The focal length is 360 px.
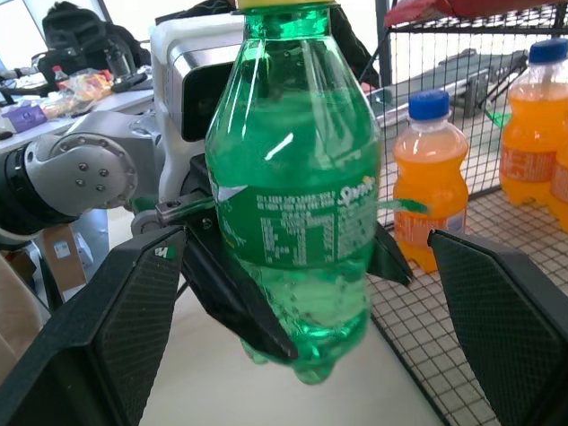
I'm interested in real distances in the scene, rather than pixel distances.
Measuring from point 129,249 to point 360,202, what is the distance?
0.07 meters

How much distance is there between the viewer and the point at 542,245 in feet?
1.06

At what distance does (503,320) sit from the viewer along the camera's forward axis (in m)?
0.07

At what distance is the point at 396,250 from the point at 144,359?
0.12 m

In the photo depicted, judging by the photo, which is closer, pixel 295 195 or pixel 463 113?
pixel 295 195

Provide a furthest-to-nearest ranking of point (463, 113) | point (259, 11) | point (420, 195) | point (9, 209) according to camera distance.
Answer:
1. point (463, 113)
2. point (420, 195)
3. point (9, 209)
4. point (259, 11)

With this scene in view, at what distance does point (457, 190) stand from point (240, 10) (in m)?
0.25

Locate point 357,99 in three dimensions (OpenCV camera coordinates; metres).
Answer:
(0.022, -0.035, 0.108)

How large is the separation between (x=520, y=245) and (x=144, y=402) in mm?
359

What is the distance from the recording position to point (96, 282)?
0.219 ft

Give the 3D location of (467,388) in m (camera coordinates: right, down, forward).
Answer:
(0.123, 0.118, 0.237)

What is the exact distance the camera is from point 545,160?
342 mm

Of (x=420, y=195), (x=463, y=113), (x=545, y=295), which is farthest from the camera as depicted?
(x=463, y=113)

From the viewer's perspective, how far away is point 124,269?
0.07 metres

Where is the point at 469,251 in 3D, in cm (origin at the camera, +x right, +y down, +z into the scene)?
(4.3, 0.9, 8.2)

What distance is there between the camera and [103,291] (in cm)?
6.4

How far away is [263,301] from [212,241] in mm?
34

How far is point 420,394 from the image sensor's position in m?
0.24

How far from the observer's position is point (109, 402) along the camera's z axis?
0.196 ft

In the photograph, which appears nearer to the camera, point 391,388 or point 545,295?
point 545,295

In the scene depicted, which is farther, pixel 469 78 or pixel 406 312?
pixel 469 78

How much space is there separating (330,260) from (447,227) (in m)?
0.23

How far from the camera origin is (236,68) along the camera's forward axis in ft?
0.36
